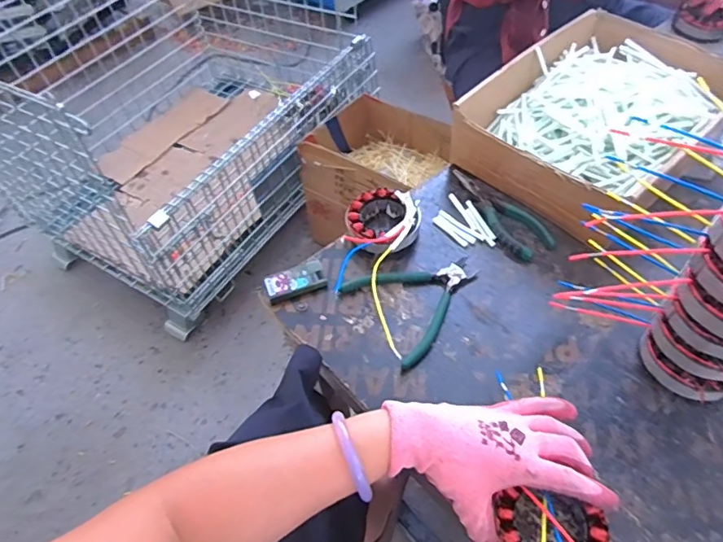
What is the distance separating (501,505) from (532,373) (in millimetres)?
139

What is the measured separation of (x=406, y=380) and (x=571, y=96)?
0.441 meters

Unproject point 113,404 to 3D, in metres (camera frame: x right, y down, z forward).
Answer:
(-0.558, 0.301, 1.154)

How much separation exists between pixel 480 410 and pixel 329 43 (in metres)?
1.301

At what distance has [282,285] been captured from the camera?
575 millimetres

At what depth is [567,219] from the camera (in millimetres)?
592

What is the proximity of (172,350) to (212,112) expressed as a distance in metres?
0.759

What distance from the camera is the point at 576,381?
19.63 inches

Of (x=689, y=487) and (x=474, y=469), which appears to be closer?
(x=474, y=469)

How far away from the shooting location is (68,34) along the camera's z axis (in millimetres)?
1316

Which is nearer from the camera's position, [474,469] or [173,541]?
[173,541]

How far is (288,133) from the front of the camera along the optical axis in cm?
117.4

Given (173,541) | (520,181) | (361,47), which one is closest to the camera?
(173,541)

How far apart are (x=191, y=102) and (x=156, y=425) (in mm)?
989

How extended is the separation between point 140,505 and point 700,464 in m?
0.457

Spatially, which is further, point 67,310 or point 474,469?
point 67,310

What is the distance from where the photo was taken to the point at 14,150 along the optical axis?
3.542 feet

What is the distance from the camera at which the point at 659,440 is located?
462mm

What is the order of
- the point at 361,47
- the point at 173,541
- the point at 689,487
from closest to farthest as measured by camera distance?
the point at 173,541 → the point at 689,487 → the point at 361,47

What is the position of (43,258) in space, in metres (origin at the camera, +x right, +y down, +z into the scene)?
(-0.877, -0.035, 1.414)

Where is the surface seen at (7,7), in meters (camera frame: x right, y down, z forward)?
(-0.878, -0.654, 1.273)

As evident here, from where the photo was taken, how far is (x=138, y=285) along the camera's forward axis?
1183 millimetres

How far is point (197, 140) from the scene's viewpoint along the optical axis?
1.494 metres
